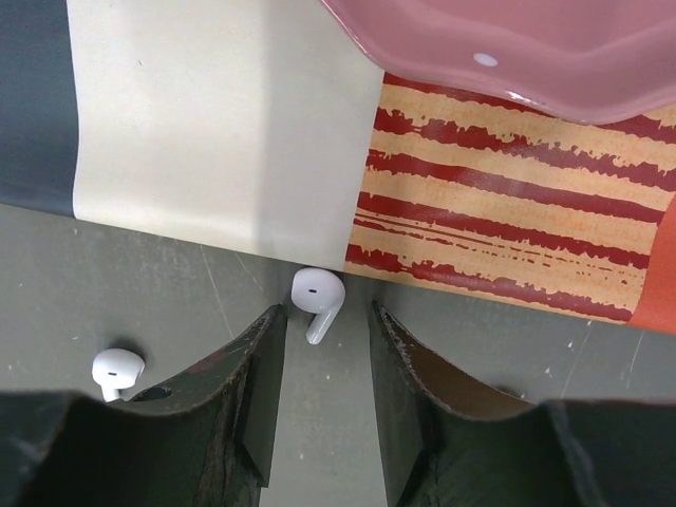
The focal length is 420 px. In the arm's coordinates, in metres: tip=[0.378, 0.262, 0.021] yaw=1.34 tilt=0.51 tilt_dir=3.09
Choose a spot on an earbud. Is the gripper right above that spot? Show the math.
Earbud: pixel (318, 290)
Going straight down, the gripper lands at: (327, 313)
Gap right in the picture ≈ -0.003 m
Gap up in the picture ≈ 0.012 m
Picture right, in the arm's axes = (cos(yaw), sin(yaw)) = (cos(1.34), sin(1.34)) = (0.229, 0.973)
Picture up, in the arm's axes = (-sin(yaw), cos(yaw)) = (-0.973, 0.229)
Move = gap right × picture right + gap up × picture up = -0.003 × (0.229, 0.973) + 0.012 × (-0.973, 0.229) = (-0.012, 0.000) m
New position = tip + move = (0.378, 0.262) + (-0.012, 0.000) = (0.366, 0.262) m
Distance to move = √((-0.012)² + 0.000²) = 0.012 m
Lined up (within 0.02 m)? 0.012 < 0.02, so yes
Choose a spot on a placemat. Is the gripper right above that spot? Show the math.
Placemat: pixel (493, 200)
Going straight down, the gripper lands at: (327, 313)
Gap right in the picture ≈ 0.050 m
Gap up in the picture ≈ 0.044 m
Picture right, in the arm's axes = (cos(yaw), sin(yaw)) = (cos(1.34), sin(1.34)) = (0.229, 0.973)
Picture up, in the arm's axes = (-sin(yaw), cos(yaw)) = (-0.973, 0.229)
Move = gap right × picture right + gap up × picture up = 0.050 × (0.229, 0.973) + 0.044 × (-0.973, 0.229) = (-0.031, 0.059) m
New position = tip + move = (0.378, 0.262) + (-0.031, 0.059) = (0.347, 0.321) m
Distance to move = √((-0.031)² + 0.059²) = 0.067 m
Lined up (within 0.02 m)? 0.067 ≥ 0.02, so no
